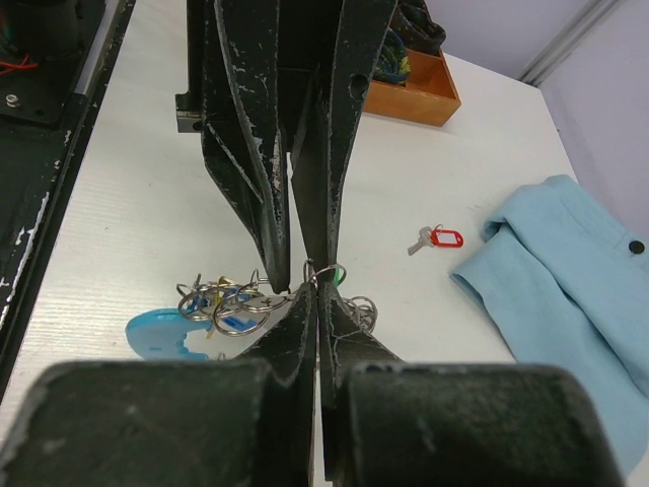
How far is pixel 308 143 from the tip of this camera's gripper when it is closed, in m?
0.062

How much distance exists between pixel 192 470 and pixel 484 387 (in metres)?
0.024

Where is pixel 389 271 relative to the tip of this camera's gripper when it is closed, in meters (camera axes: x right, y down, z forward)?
(0.072, 0.011, 0.273)

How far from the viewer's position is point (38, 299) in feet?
0.952

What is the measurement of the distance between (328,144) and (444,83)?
490 millimetres

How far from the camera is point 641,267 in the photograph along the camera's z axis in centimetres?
51.4

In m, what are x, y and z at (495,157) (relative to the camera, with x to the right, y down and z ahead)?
(0.258, -0.131, 0.594)

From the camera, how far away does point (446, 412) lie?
3.1 cm

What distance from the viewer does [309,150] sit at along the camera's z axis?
0.167 meters

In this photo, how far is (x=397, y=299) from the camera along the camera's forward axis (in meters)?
0.409

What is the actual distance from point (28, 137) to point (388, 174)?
1.211 ft

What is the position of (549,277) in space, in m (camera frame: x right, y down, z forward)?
(0.248, 0.036, 0.434)

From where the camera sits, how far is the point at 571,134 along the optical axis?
705 millimetres

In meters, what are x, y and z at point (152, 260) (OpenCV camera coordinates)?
(-0.145, 0.013, 0.335)

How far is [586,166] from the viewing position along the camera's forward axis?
0.669 metres

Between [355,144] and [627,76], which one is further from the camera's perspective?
[627,76]

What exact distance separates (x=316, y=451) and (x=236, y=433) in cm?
5.4

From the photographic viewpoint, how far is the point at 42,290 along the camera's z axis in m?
0.294

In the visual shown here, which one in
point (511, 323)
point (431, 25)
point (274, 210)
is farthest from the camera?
point (431, 25)

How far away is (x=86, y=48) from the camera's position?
1.314ft

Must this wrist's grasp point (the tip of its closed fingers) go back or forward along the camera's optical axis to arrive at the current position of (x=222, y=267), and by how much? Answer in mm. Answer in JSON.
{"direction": "forward", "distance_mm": 205}

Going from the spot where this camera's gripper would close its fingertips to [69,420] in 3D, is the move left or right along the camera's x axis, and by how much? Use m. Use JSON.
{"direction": "left", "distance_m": 0.018}

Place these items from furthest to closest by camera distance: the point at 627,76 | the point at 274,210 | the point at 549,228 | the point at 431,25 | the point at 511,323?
the point at 627,76 > the point at 431,25 > the point at 549,228 > the point at 511,323 > the point at 274,210

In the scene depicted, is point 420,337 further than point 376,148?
No

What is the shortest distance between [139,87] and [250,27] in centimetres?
34.7

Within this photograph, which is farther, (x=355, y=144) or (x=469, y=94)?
(x=469, y=94)
